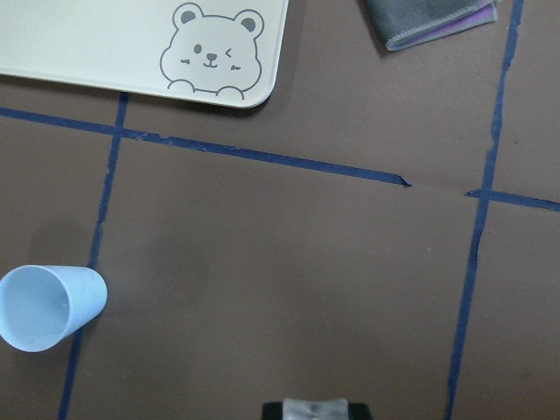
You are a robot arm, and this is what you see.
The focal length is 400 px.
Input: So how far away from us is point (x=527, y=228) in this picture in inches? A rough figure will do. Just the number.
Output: 16
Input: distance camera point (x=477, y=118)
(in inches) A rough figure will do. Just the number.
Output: 16
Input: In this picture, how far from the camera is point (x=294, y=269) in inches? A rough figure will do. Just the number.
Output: 17
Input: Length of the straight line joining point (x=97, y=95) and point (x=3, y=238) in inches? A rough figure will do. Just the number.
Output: 8
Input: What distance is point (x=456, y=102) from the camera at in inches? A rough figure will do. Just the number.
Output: 16
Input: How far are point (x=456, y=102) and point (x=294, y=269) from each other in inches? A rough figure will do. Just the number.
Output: 9
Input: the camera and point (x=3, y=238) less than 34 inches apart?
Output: yes
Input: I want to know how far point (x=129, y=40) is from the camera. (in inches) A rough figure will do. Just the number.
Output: 18
